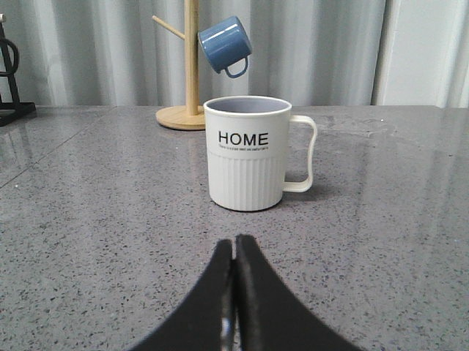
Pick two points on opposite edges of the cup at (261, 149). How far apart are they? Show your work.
Actual size ≈ 11.5 cm
Edges: (259, 96), (265, 208)
Size in the image = sqrt((265 - 259)^2 + (208 - 96)^2) = 112 px
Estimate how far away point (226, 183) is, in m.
0.336
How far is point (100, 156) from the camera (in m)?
0.483
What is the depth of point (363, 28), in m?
0.734
